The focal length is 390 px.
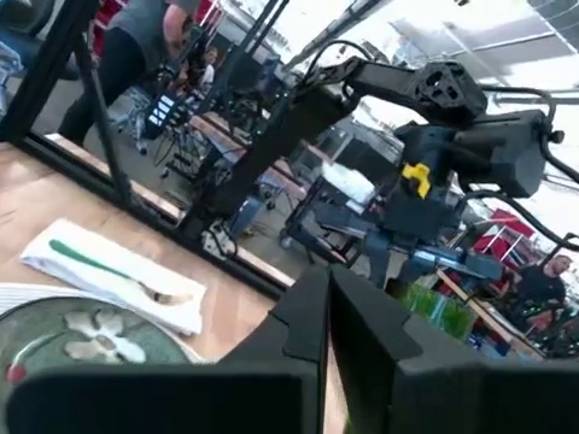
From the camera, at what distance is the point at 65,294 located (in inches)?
17.70

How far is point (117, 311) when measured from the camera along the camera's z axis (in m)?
0.45

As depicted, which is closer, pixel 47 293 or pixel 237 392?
pixel 237 392

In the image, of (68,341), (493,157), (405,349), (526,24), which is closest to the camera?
(405,349)

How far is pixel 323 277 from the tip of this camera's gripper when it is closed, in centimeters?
1.8

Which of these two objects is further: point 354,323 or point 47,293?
point 47,293

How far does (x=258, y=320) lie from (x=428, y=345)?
667 mm

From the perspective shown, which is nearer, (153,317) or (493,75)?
(153,317)

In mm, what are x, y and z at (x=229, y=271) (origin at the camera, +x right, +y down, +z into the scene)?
(-121, 111, 792)

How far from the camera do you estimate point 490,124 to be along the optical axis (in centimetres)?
36.7

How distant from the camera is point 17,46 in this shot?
217.6 centimetres

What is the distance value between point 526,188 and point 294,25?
15.010 ft

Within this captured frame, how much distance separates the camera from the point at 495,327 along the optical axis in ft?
10.70

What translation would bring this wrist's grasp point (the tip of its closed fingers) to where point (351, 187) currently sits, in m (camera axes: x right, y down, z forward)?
(0.603, -0.311, 3.768)

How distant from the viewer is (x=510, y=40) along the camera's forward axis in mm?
3855

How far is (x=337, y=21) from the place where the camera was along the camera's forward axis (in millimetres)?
4327

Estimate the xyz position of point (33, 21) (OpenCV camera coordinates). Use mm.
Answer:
(-1474, -1128, 2219)

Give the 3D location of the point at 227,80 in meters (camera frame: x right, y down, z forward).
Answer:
(-0.466, -1.027, 2.928)

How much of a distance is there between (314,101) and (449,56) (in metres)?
4.78

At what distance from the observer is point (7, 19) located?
2.14 m

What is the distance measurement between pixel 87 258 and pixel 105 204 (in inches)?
8.46

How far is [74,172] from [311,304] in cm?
75.3

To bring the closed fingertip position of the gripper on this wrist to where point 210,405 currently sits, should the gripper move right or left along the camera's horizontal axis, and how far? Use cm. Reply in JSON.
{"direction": "left", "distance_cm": 1.7}

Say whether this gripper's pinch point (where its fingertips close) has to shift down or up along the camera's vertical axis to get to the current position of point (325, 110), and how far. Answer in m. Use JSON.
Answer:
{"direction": "up", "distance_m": 0.186}

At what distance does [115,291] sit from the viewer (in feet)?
1.64

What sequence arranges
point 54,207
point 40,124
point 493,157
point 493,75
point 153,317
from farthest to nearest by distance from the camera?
point 493,75
point 40,124
point 54,207
point 153,317
point 493,157

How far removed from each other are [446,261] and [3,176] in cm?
62.6
